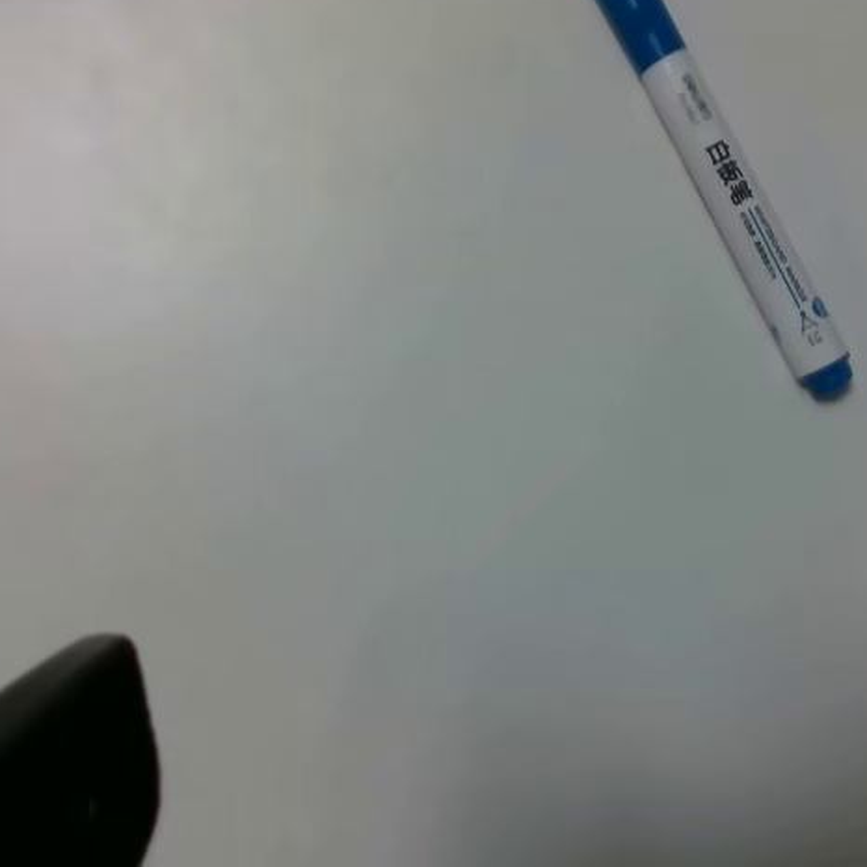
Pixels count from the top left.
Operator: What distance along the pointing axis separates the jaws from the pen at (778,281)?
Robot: 199 mm
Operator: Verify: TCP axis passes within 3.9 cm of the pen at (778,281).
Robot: no
